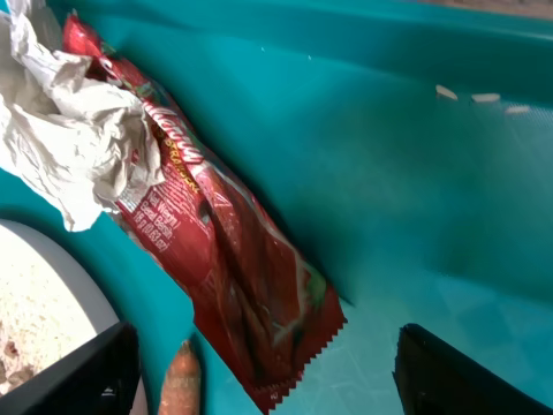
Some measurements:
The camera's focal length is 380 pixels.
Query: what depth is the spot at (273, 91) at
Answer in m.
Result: 0.128 m
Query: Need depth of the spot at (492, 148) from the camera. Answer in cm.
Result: 10.6 cm
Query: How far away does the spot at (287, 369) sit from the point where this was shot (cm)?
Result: 11.0 cm
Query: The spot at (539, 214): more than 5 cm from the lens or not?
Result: yes
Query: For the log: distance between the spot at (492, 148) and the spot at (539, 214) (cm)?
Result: 2.2 cm
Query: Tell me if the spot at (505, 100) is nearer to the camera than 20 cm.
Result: yes
